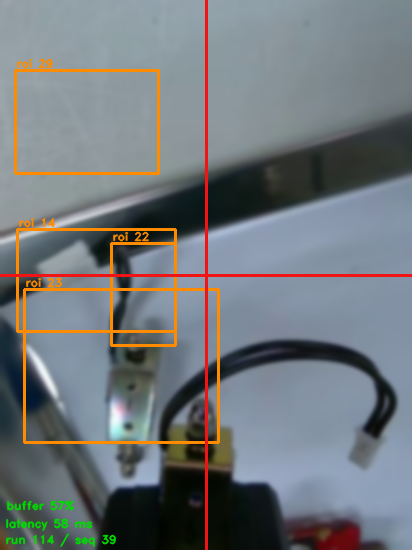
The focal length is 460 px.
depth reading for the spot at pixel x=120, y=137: 0.122 meters
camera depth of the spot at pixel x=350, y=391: 0.154 meters
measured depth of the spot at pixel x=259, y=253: 0.135 meters
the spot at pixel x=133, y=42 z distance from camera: 0.114 meters
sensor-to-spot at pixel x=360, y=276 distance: 0.139 meters
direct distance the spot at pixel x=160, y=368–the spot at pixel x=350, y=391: 0.063 meters
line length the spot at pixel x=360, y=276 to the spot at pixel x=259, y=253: 0.032 meters
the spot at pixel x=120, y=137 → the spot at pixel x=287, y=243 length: 0.055 meters
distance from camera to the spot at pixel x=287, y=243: 0.134 meters
